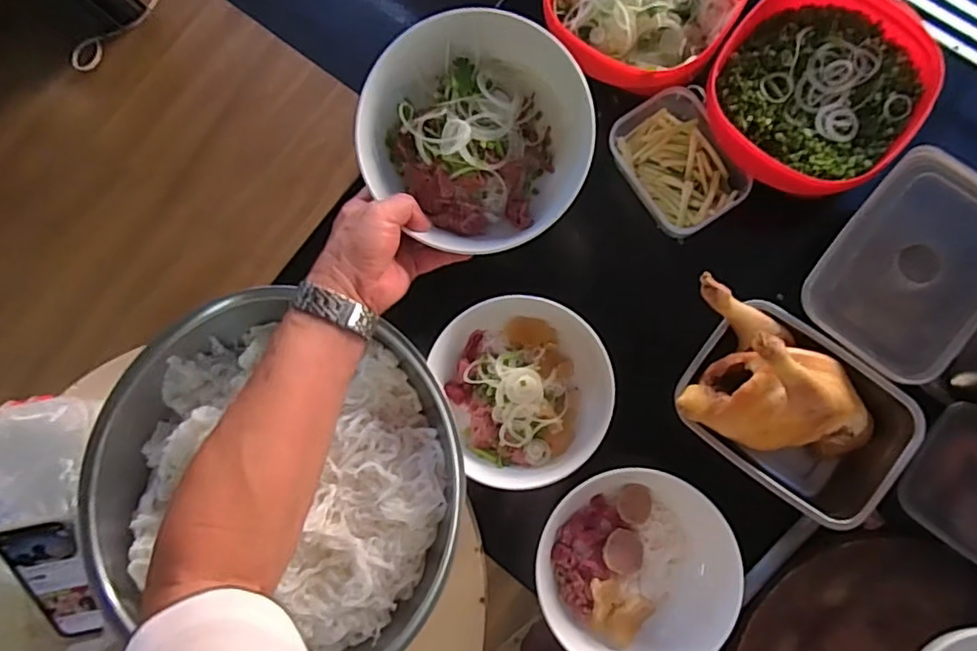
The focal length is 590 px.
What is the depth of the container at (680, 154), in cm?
67.2
